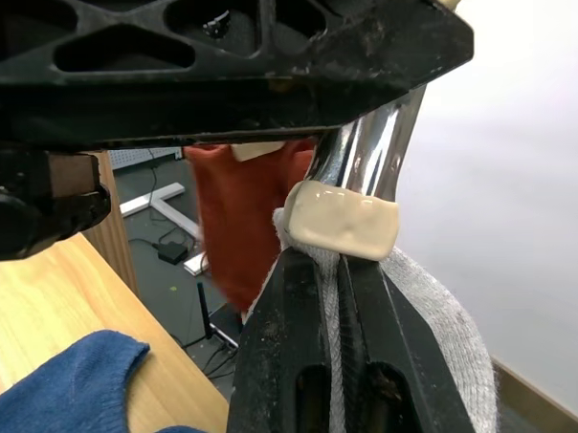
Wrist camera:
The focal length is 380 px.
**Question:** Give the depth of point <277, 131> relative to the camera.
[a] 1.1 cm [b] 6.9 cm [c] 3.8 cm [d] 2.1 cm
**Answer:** b

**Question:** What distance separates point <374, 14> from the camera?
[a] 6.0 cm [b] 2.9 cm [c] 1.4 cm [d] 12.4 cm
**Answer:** a

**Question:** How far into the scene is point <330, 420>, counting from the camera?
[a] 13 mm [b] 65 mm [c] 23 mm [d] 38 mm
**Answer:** b

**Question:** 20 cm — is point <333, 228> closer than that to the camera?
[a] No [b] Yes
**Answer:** b

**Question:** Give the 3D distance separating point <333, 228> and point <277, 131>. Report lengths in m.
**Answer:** 0.024 m.

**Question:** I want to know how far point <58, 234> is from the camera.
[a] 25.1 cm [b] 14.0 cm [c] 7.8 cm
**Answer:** c

